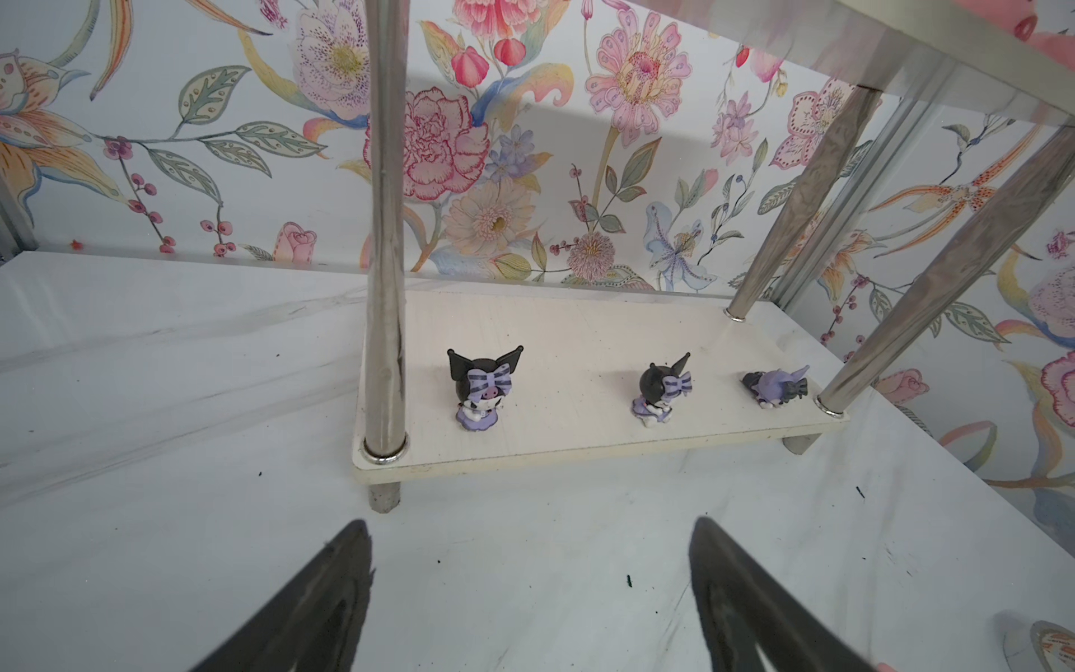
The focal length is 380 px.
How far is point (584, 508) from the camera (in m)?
0.330
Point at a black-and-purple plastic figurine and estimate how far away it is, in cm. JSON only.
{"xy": [483, 376], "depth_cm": 24.8}
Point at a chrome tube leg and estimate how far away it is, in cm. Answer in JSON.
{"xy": [826, 164], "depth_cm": 41.9}
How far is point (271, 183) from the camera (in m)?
0.470
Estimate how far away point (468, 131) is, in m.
0.502
